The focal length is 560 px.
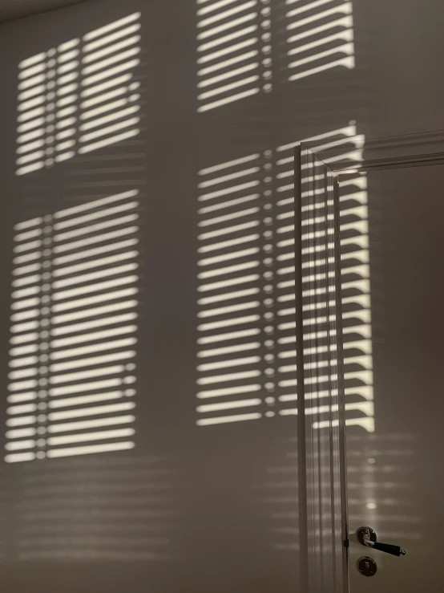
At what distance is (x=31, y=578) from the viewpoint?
6.12 feet

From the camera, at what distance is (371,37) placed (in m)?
1.66

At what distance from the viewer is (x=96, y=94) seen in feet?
6.55

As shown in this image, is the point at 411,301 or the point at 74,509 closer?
the point at 411,301

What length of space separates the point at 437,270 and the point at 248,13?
3.39ft

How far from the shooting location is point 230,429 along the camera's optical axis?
1675 mm

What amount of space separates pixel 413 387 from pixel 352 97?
0.86 metres

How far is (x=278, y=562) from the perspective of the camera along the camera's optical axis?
62.4 inches

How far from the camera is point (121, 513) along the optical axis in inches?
69.6

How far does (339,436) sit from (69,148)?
4.44ft

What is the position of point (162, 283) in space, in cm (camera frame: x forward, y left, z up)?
(181, 19, 4)

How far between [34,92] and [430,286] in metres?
1.57

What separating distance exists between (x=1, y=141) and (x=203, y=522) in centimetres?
155

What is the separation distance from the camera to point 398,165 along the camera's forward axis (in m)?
1.57

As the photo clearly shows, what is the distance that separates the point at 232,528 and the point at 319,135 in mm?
1190

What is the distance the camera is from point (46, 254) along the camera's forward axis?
198 cm

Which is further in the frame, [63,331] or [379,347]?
[63,331]

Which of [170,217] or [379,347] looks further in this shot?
[170,217]

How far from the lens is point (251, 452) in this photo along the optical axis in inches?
64.7

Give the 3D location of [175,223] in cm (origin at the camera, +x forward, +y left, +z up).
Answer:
(182, 15, 24)

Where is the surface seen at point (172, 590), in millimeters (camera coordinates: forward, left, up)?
(1686, 149, -888)
